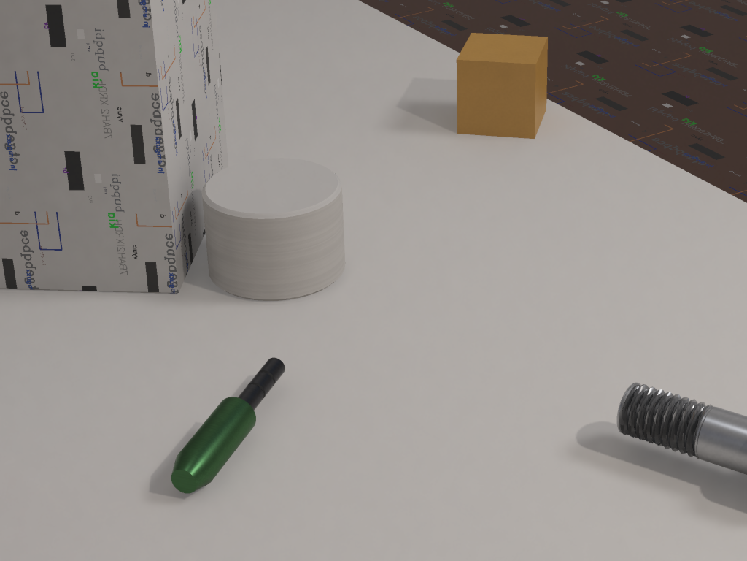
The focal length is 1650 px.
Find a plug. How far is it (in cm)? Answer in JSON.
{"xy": [222, 432], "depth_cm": 47.4}
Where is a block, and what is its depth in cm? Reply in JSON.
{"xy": [502, 85], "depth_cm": 67.4}
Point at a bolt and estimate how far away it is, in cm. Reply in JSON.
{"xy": [684, 426], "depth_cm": 46.2}
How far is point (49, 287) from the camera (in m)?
0.58
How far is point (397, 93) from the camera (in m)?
0.73
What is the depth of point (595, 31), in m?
2.70
